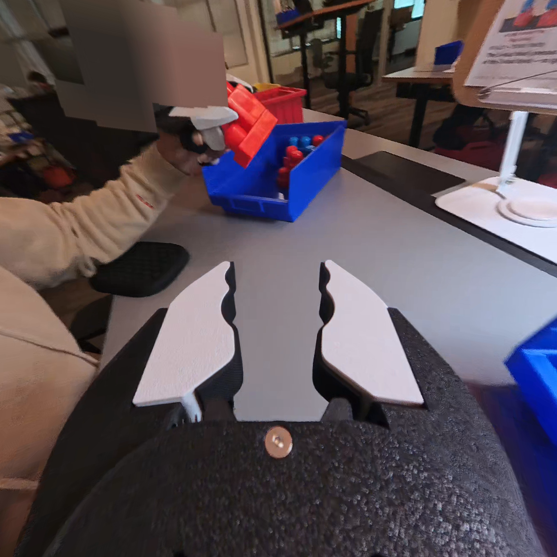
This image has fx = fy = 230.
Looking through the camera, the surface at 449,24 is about 3.67 metres away.
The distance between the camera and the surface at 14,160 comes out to 2.92 metres.
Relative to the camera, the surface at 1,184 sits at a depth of 2.81 metres.
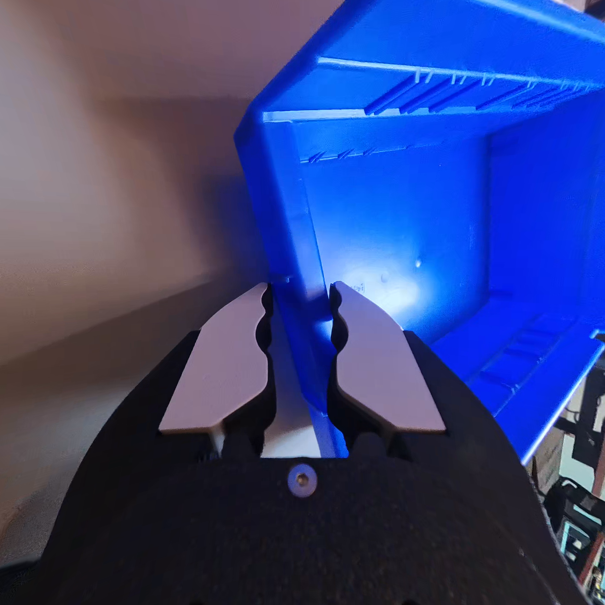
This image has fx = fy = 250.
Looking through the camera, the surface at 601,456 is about 1.30 metres away.
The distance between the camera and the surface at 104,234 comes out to 0.11 metres.
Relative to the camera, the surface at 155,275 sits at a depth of 0.13 metres.
